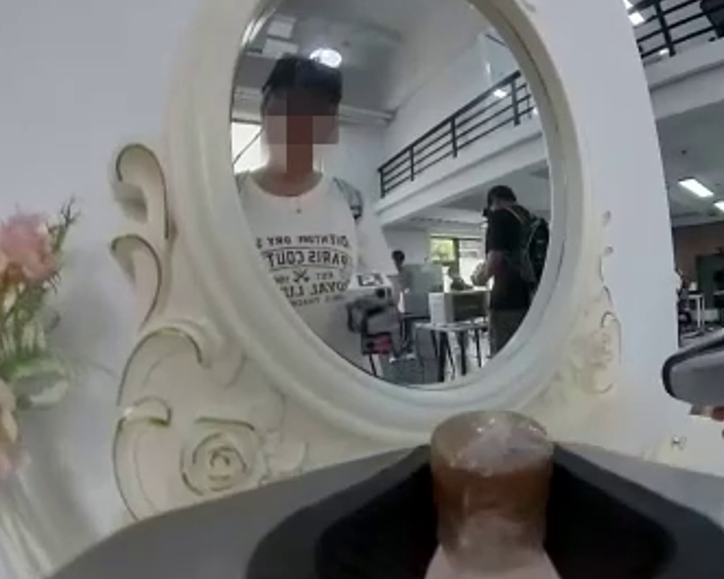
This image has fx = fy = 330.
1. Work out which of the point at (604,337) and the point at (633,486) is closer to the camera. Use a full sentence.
Weighing the point at (604,337) against the point at (633,486) for camera distance, the nearer is the point at (633,486).
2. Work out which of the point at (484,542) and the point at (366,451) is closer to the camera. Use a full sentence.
Weighing the point at (484,542) against the point at (366,451) for camera distance, the nearer is the point at (484,542).
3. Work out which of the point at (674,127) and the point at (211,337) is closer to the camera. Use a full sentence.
Weighing the point at (674,127) against the point at (211,337) for camera distance, the nearer is the point at (211,337).
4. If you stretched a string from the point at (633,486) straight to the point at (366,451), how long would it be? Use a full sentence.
The distance from the point at (633,486) to the point at (366,451) is 27.7cm.
